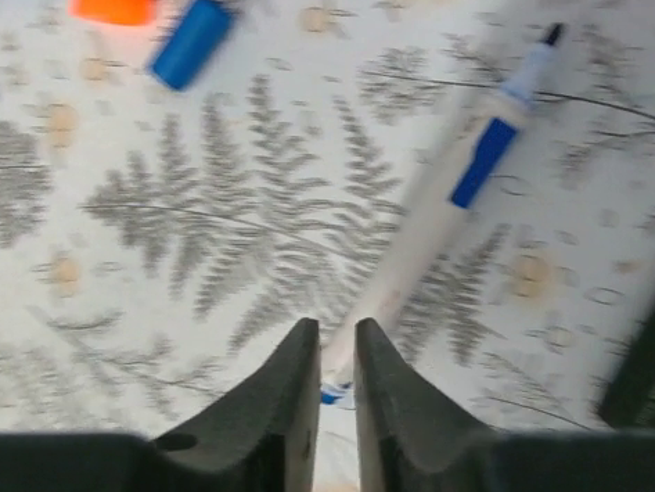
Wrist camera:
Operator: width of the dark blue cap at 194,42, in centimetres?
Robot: roughly 1.4 cm
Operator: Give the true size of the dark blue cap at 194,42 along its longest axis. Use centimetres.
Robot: roughly 3.2 cm
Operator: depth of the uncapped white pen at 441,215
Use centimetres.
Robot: roughly 19.4 cm
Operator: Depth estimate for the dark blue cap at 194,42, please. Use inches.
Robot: roughly 7.8 in
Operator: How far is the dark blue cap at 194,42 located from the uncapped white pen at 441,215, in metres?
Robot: roughly 0.099 m
